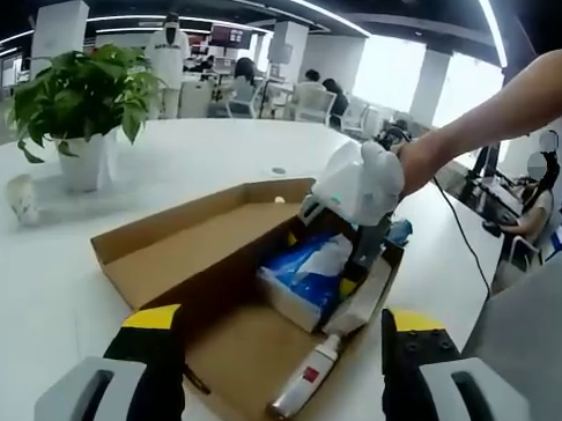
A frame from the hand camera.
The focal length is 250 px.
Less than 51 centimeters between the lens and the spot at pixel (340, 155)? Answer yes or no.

yes

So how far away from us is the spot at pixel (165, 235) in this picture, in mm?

334 millimeters

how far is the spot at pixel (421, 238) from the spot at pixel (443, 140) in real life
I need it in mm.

368 millimeters

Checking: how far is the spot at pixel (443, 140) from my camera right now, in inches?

8.8 inches

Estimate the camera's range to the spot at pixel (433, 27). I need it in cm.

317.7 centimeters

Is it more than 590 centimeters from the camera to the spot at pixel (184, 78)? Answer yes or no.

no

